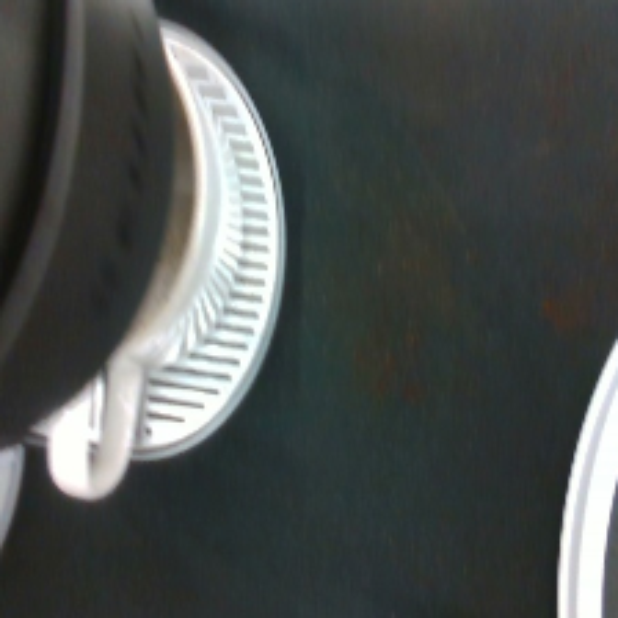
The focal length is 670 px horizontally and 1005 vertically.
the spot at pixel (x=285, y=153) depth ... 37.7 cm
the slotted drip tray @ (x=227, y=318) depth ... 35.3 cm
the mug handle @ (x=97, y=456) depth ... 32.1 cm
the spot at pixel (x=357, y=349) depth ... 37.5 cm
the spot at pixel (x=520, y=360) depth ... 37.3 cm
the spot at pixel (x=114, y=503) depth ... 37.4 cm
